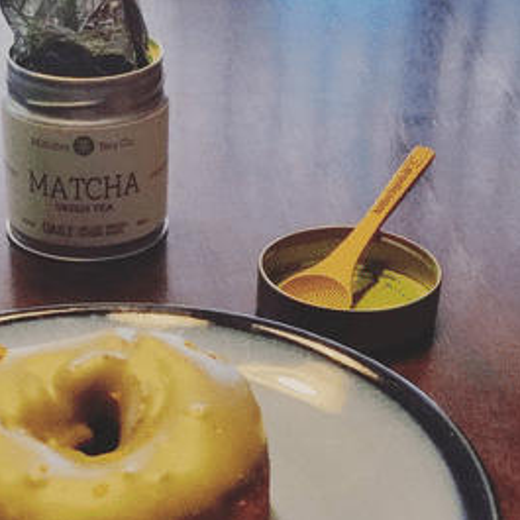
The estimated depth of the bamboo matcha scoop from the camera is 62.6cm.
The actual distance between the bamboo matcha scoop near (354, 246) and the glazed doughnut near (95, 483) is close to 19.1cm.
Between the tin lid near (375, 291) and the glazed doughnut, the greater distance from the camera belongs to the tin lid.
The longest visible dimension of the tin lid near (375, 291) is 6.1cm.
